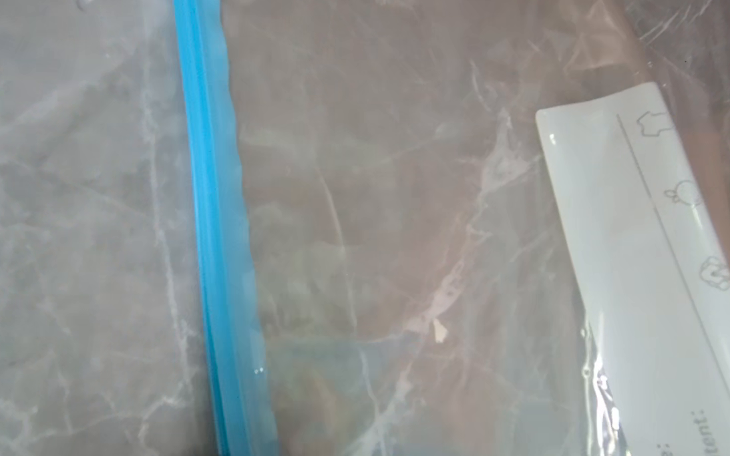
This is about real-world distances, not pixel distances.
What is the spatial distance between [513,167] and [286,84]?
0.094m

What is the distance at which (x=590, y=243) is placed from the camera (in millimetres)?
188

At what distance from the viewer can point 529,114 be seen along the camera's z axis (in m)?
0.191

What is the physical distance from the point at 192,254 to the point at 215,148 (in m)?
0.025

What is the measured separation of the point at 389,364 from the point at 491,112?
3.87 inches

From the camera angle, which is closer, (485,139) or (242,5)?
(242,5)

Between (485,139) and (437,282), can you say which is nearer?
(437,282)

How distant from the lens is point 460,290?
149 mm

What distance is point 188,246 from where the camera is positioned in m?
0.099

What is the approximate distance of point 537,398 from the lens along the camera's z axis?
0.161 meters

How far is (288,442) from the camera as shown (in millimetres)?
106

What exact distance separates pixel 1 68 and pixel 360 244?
9.3 cm

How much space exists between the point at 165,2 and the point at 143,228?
0.054 meters

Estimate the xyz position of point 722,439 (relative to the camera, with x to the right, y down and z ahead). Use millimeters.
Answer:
(111, 63, 160)

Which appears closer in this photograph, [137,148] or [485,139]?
[137,148]

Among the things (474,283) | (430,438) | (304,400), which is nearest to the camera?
(304,400)

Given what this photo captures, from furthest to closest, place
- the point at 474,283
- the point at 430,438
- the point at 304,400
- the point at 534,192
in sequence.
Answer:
the point at 534,192, the point at 474,283, the point at 430,438, the point at 304,400

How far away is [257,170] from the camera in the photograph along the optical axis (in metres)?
0.114

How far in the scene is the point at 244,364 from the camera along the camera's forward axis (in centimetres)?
10.2

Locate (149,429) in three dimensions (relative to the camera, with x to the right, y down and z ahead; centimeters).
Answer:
(-4.5, 3.9, 8.7)

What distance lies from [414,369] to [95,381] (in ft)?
0.276

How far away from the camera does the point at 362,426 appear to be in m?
0.119

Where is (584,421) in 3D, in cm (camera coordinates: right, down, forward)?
(7.7, 6.5, 17.4)
